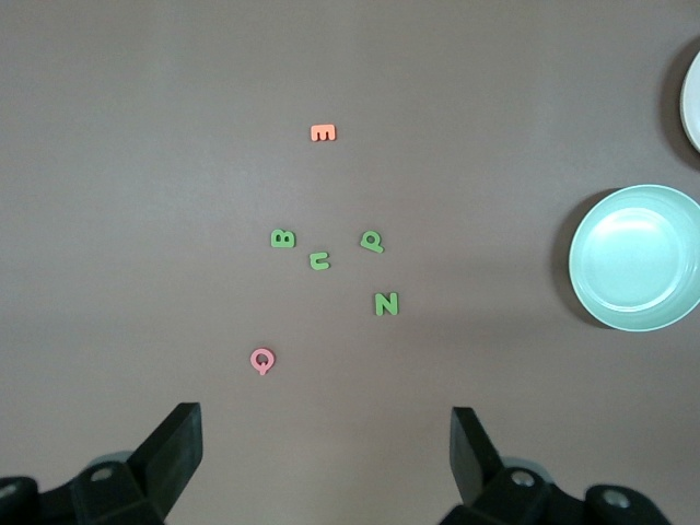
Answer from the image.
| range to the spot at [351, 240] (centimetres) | 59.0 |
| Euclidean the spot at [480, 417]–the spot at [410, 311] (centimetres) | 18.9 |
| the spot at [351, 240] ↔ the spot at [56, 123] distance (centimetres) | 43.6 |
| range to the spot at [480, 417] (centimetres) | 61.6 |
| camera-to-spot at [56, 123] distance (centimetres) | 57.6 |
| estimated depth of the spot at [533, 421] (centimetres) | 61.6 |
